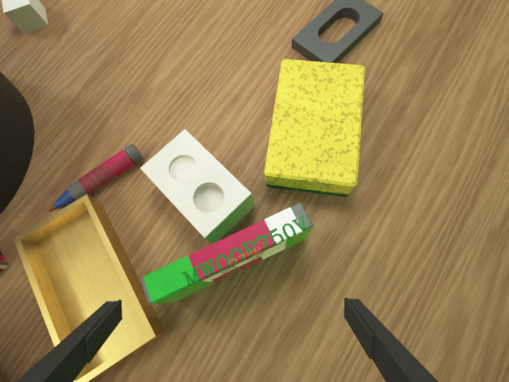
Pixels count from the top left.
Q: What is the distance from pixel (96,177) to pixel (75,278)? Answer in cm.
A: Approx. 8 centimeters.
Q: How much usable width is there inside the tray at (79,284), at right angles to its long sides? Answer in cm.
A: Approx. 5 centimeters.
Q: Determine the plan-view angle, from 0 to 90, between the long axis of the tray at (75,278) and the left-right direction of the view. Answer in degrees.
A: Approx. 57°.
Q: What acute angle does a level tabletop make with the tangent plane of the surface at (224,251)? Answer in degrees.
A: Approx. 0°.
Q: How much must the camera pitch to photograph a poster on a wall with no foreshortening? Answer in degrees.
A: Approx. 72°.
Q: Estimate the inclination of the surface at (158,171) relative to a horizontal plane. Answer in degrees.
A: Approx. 0°.
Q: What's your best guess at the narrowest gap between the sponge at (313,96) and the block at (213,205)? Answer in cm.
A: Approx. 2 centimeters.
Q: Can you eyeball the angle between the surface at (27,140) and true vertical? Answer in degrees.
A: Approx. 9°.
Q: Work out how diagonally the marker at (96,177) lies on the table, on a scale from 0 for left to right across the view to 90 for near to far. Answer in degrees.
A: Approx. 36°.
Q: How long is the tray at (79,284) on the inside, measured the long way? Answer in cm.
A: Approx. 11 centimeters.
